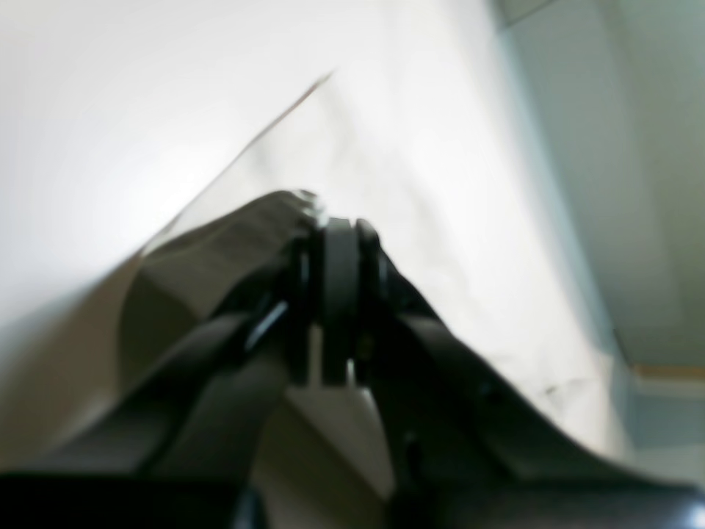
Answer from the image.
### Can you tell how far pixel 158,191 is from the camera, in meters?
0.201 m.

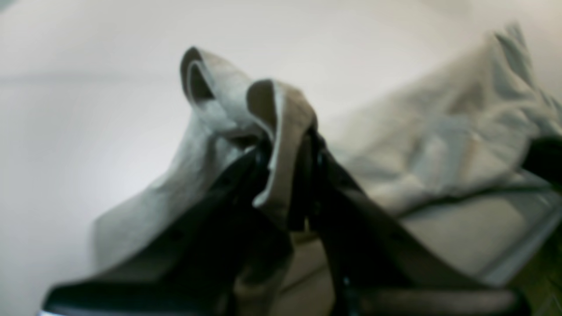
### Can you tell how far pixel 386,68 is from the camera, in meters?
0.264 m.

